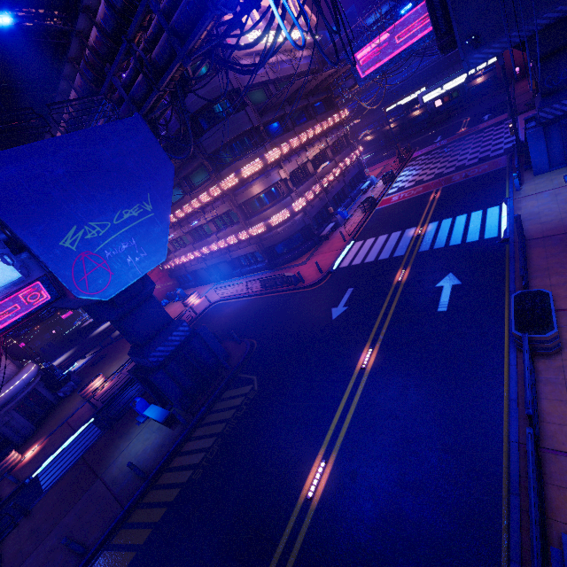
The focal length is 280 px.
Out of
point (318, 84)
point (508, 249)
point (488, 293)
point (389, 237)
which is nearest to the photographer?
point (488, 293)

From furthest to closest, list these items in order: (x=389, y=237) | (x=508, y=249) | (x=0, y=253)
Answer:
(x=389, y=237) > (x=508, y=249) > (x=0, y=253)

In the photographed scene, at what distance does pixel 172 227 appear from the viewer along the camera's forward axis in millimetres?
34188

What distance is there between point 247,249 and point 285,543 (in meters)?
23.8

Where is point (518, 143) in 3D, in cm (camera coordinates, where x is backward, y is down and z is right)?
(-2084, -1026, 1729)

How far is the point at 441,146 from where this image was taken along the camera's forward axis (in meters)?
35.6

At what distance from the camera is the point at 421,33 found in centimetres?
3069

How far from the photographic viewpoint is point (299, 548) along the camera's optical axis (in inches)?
304

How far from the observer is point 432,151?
3597 centimetres

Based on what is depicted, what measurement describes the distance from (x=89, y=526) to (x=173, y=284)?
32055mm

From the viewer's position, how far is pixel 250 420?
502 inches

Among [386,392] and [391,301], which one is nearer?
[386,392]

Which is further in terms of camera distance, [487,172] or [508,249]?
[487,172]

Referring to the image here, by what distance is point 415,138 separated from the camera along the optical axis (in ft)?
161

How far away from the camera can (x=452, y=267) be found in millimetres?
14516

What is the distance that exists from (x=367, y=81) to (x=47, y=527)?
48611 millimetres

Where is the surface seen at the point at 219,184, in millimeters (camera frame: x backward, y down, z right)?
(-24594, -8569, -5572)

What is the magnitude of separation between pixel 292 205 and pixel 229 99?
386 inches

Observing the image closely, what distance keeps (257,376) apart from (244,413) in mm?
2267

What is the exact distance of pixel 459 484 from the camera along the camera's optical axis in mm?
7145

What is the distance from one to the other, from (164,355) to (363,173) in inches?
1297

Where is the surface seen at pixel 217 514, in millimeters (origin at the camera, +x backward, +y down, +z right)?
(-9797, 7975, -2281)

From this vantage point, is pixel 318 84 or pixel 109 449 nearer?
pixel 109 449
